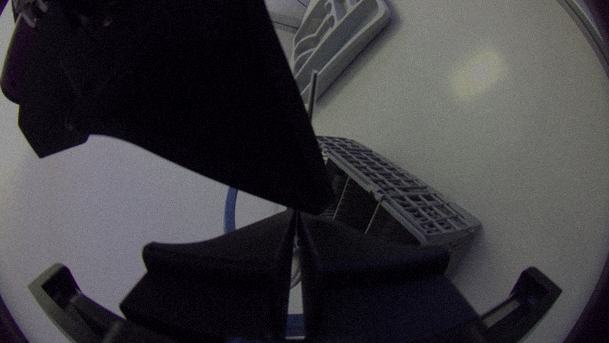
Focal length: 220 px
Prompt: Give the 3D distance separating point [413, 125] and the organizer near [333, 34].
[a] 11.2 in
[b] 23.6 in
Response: [a]

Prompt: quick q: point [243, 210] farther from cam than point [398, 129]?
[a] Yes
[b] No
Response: [a]

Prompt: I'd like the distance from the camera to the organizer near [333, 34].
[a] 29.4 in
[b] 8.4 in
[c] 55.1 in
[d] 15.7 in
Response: [d]

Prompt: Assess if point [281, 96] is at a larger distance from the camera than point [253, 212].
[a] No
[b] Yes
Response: [a]

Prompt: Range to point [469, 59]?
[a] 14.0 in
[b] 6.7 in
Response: [b]

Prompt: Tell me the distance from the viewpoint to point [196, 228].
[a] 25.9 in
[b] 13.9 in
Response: [a]

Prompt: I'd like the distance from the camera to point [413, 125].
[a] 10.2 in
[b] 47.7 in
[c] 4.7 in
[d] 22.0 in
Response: [a]

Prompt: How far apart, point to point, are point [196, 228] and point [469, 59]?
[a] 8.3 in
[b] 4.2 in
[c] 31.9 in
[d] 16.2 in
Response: [c]

